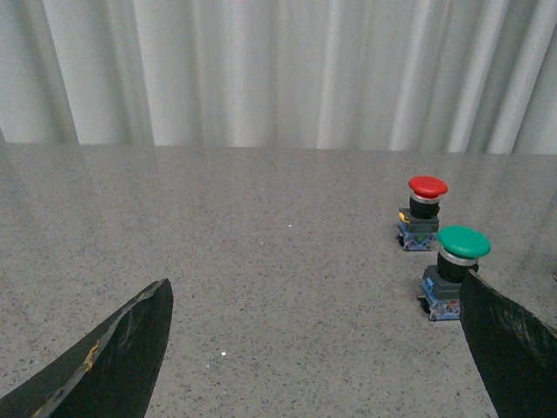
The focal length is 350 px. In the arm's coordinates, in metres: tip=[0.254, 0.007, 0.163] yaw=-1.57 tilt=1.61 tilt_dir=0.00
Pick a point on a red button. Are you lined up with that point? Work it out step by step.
Red button: at (428, 187)
Going straight down, the gripper lands: below the image
Error right in the image ≈ 0.145 m
Error up in the image ≈ 0.237 m
Image right, in the arm's axes = (cos(yaw), sin(yaw)) = (cos(-1.57), sin(-1.57)) = (0.001, -1.000)
Image up, in the arm's axes = (-sin(yaw), cos(yaw)) = (1.000, 0.001)
Move = error right × image right + error up × image up = 0.145 × (0.001, -1.000) + 0.237 × (1.000, 0.001) = (0.237, -0.145) m
Target = tip + move = (0.254, 0.007) + (0.237, -0.145) = (0.491, -0.138) m
Distance to move = √(0.237² + (-0.145)²) = 0.278 m
Lined up (within 0.02 m)? 0.278 ≥ 0.02, so no
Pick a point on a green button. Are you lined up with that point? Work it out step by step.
Green button: at (463, 241)
Going straight down, the gripper lands: below the image
Error right in the image ≈ 0.136 m
Error up in the image ≈ 0.143 m
Image right, in the arm's axes = (cos(yaw), sin(yaw)) = (cos(-1.57), sin(-1.57)) = (0.001, -1.000)
Image up, in the arm's axes = (-sin(yaw), cos(yaw)) = (1.000, 0.001)
Move = error right × image right + error up × image up = 0.136 × (0.001, -1.000) + 0.143 × (1.000, 0.001) = (0.143, -0.136) m
Target = tip + move = (0.254, 0.007) + (0.143, -0.136) = (0.397, -0.129) m
Distance to move = √(0.143² + (-0.136)²) = 0.197 m
Lined up (within 0.02 m)? 0.197 ≥ 0.02, so no
